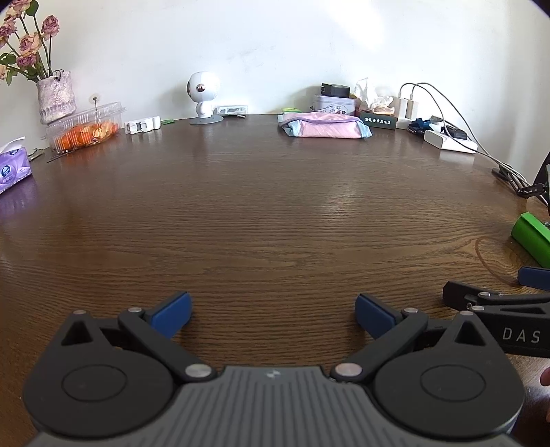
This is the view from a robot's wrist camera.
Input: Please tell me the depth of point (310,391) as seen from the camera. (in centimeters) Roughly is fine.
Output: 5 centimeters, roughly.
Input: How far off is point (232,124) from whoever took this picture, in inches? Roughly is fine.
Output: The depth is 22 inches.
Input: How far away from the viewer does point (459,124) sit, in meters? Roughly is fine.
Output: That's 0.65 meters.
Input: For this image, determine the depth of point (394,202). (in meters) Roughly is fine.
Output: Somewhere near 0.27 meters.
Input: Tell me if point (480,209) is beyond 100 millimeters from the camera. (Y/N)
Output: Y
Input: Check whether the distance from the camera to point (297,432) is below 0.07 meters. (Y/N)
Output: Y
